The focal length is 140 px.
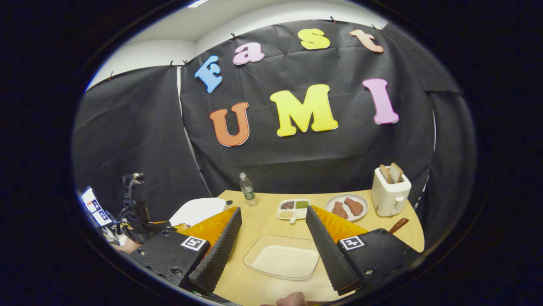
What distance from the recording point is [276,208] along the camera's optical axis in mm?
644

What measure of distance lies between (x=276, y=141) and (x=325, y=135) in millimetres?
277

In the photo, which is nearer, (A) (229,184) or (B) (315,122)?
(B) (315,122)

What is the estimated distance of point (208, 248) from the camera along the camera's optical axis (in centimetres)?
6.5

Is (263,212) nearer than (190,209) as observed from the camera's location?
No

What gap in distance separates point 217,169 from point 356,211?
90.1 cm

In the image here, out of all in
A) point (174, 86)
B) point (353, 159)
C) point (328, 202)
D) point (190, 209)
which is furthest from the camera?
point (174, 86)

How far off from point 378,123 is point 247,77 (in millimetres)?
835

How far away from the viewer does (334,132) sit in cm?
67.5

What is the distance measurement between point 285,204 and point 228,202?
1.154 feet

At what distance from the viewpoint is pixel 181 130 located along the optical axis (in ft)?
2.898

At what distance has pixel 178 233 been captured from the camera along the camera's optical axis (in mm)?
67

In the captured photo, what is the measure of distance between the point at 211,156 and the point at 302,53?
98.9 cm

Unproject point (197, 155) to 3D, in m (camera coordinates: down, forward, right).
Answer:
(0.000, 0.939, -0.577)

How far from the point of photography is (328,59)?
0.575 meters

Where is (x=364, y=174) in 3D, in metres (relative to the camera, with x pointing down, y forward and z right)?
(0.126, 0.658, 0.534)

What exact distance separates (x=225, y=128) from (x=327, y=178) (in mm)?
726

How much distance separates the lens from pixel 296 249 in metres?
0.341

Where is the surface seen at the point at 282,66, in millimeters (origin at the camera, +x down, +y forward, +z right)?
(-616, 670, 61)

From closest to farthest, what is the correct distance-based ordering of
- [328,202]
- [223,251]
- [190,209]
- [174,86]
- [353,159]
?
[223,251] → [190,209] → [328,202] → [353,159] → [174,86]

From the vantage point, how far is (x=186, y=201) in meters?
0.990

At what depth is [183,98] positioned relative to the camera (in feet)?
2.731
